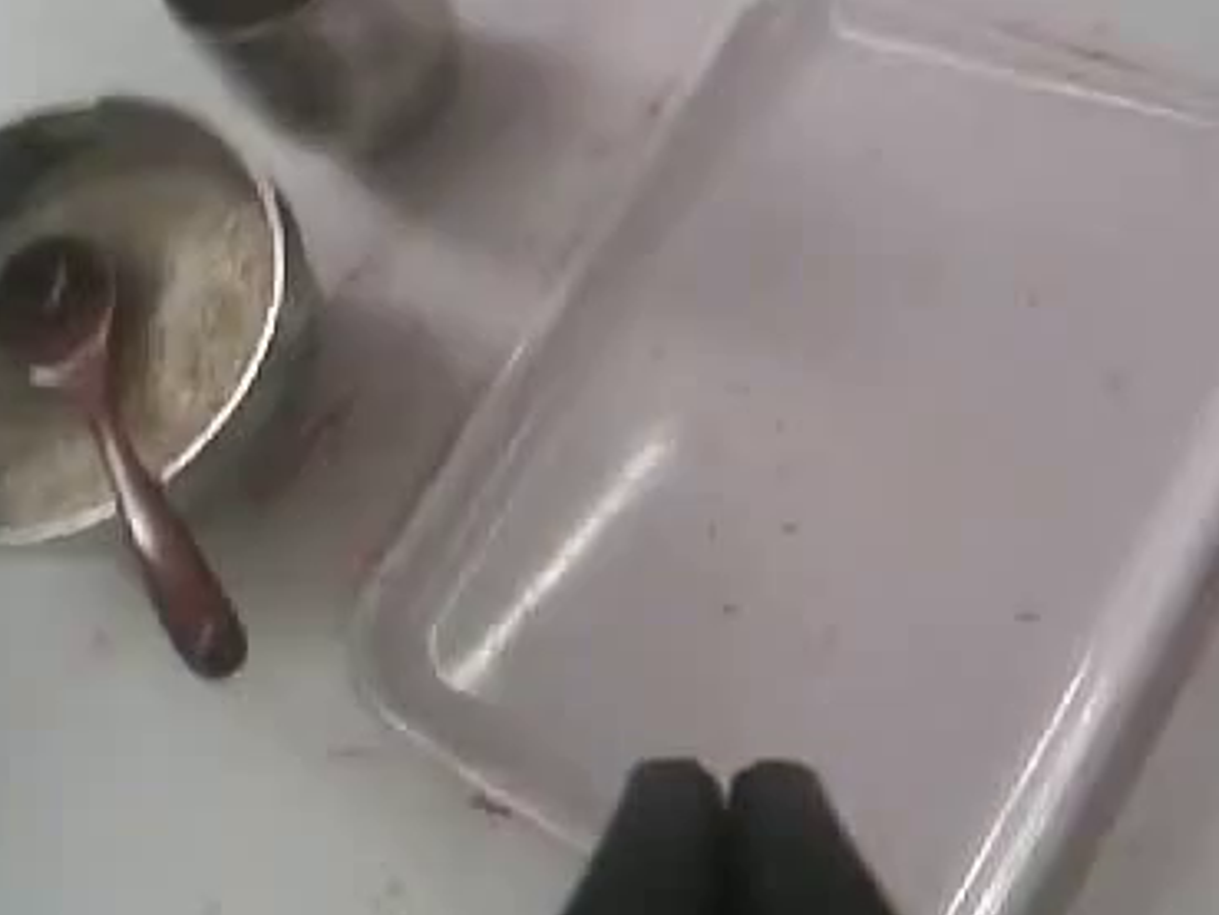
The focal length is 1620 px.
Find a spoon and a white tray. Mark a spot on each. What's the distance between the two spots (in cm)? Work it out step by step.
Spoon: at (54, 292), depth ≈ 47.7 cm
White tray: at (863, 480), depth ≈ 44.7 cm
Gap across the image ≈ 23.9 cm
Depth gap = 47.7 − 44.7 = 3.0 cm
Distance = √(gap across the image² + depth gap²) = √(23.9² + 3.0²) = 24.1 cm
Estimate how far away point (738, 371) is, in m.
0.470
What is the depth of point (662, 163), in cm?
50.6
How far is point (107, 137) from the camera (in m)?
0.481
